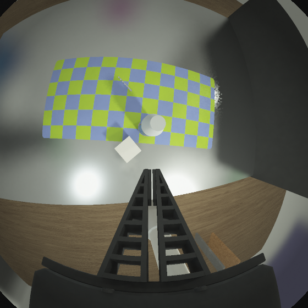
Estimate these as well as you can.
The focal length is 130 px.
From the lens, the cube at (128,149) is about 12 in away.
In camera coordinates, the bottle at (154,124) has a depth of 9 in.
The distance from the camera to pixel (218,256) is 55 in.
The depth of pixel (222,175) exceeds that of pixel (113,56) by 6 in.
